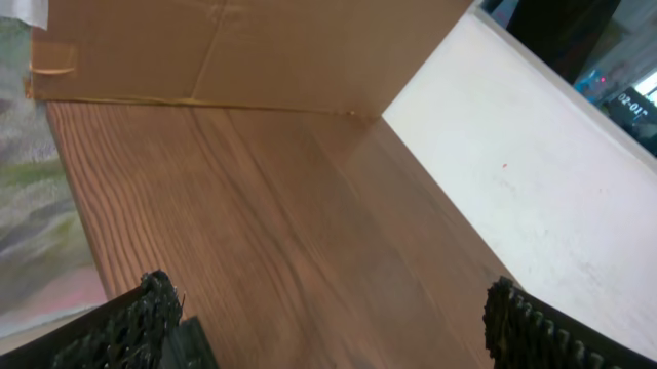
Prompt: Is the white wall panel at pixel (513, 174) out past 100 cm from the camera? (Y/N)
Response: N

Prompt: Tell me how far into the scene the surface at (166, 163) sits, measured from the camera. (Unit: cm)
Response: 48.1 cm from the camera.

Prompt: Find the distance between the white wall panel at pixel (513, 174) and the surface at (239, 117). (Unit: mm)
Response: 640 mm

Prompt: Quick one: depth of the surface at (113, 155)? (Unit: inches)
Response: Looks like 17.4 in.

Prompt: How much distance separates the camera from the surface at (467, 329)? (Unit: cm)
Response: Close to 59.9 cm.

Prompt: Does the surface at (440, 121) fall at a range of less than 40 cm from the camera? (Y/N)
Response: N

